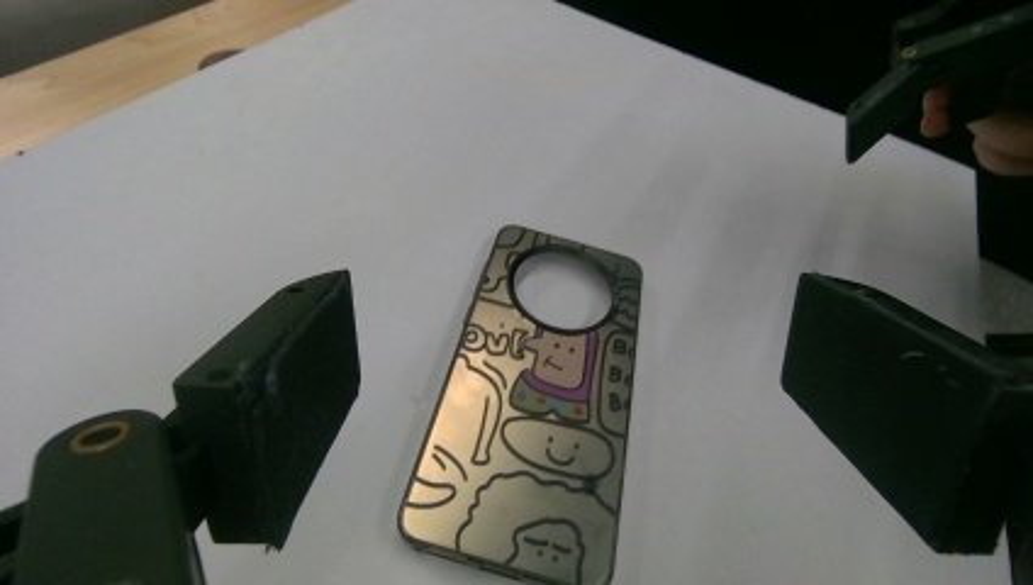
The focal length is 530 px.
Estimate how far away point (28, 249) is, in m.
0.240
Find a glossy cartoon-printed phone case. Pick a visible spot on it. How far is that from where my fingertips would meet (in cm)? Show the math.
Where the fingertips would meet: pixel (563, 302), depth ~ 11.2 cm
Glossy cartoon-printed phone case: pixel (510, 505), depth ~ 19.4 cm
Forward = object depth - fingertip depth = 19.4 - 11.2 = 8.2 cm
Right of the fingertips ~ -1.2 cm
Down from the fingertips ~ 7.6 cm
Total distance = sqrt(forward**2 + right**2 + down**2) = sqrt(8.2**2 + (-1.2)**2 + 7.6**2) = 11.2 cm
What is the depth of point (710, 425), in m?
0.241
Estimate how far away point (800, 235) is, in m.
0.334
